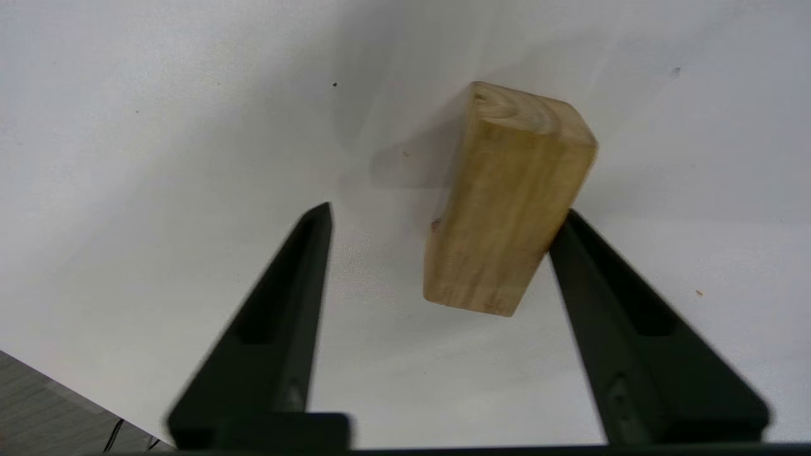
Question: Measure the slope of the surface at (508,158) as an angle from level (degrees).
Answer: 2°

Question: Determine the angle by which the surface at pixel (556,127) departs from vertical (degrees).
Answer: 1°

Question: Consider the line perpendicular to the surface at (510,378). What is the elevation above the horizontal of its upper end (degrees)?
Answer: 90°

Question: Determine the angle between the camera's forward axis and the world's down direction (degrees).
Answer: 37°

